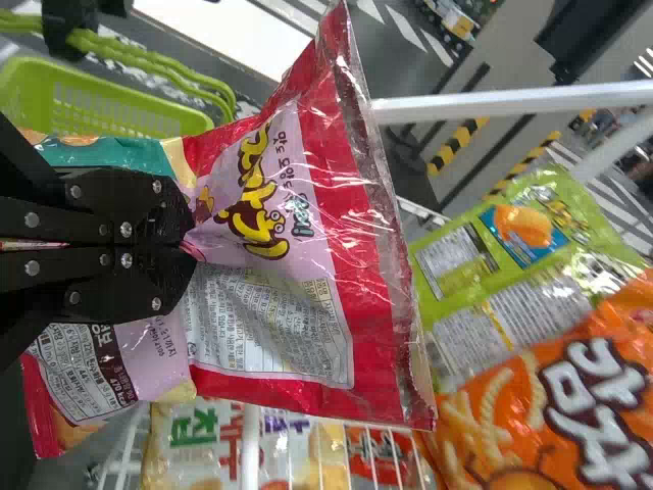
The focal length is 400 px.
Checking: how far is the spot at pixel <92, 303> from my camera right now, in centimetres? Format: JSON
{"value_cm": 12.3}
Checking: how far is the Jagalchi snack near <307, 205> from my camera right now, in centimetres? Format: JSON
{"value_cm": 15.3}
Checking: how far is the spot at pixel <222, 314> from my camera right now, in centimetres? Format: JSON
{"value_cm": 17.9}
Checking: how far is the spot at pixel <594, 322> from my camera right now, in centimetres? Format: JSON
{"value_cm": 29.5}
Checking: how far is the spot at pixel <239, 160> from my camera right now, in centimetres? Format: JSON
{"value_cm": 17.3}
